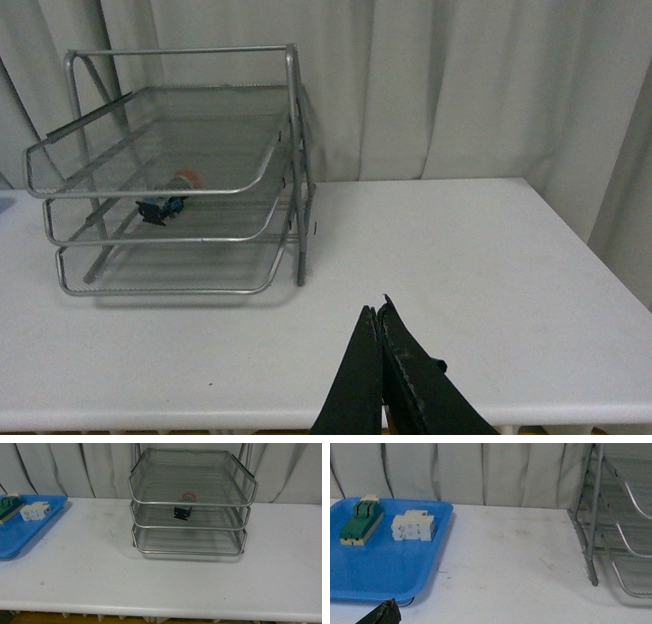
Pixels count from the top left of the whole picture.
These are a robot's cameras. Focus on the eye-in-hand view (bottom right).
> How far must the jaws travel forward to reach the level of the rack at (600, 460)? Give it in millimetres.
roughly 409 millimetres
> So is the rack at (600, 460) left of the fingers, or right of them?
right
